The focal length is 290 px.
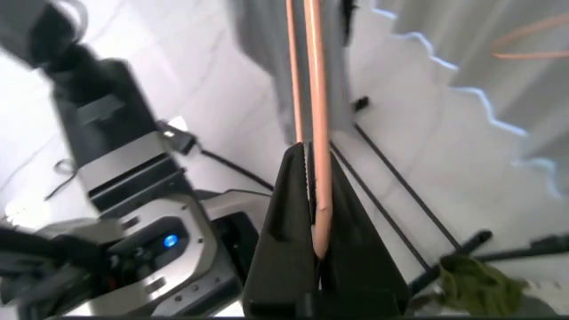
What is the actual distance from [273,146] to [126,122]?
2.661 ft

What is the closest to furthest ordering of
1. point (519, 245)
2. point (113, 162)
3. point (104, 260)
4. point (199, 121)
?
point (104, 260), point (113, 162), point (519, 245), point (199, 121)

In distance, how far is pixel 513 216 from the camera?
106.0 cm

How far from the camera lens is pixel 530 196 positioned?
1082mm

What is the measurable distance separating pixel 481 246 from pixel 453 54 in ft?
2.73

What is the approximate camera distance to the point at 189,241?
431mm

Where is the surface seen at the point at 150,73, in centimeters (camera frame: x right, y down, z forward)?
(-69.9, -45.6, 150.3)

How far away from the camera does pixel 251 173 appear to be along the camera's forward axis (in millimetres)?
1248

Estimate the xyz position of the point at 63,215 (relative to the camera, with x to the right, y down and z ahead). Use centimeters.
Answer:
(-95.6, 24.5, 122.6)

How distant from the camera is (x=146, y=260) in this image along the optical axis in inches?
16.65

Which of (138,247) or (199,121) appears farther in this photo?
(199,121)

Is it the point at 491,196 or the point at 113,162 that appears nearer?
the point at 113,162

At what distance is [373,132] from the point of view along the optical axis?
1258mm

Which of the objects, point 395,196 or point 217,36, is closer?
point 395,196

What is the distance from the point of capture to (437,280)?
3.233 ft

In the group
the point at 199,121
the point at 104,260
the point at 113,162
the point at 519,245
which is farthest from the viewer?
the point at 199,121

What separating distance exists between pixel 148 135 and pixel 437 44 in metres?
1.34

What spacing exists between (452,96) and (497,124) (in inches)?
8.40

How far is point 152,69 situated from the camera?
4.955ft

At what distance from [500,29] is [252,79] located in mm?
1035

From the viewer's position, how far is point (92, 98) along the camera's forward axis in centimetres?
51.7

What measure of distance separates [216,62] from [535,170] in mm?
1517

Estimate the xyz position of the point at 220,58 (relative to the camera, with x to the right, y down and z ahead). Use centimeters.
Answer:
(-33.1, -54.0, 152.3)
